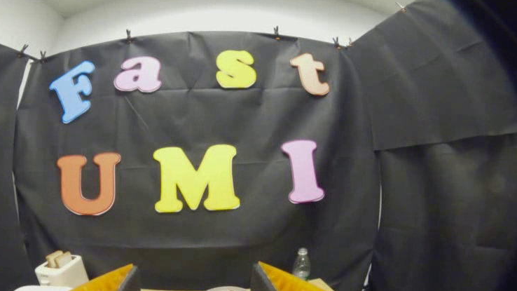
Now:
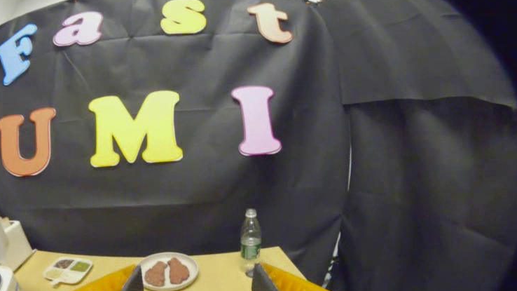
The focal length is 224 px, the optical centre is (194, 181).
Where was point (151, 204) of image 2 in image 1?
[211, 246]
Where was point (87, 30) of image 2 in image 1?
[147, 77]
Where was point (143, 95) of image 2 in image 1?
[204, 147]
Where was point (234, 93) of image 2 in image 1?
[283, 147]
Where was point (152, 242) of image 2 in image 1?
[212, 278]
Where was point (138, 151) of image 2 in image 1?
[200, 200]
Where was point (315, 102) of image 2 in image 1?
[350, 150]
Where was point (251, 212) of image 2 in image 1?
[302, 251]
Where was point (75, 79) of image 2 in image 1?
[139, 127]
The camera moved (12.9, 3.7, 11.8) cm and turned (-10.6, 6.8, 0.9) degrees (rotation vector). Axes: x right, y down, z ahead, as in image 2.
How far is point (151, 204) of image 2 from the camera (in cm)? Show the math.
In image 1: (211, 246)
Lens distortion: too large to triangulate
Depth ≈ 84.6 cm
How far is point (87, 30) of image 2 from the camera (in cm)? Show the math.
In image 1: (147, 77)
Lens distortion: too large to triangulate
Depth ≈ 70.7 cm
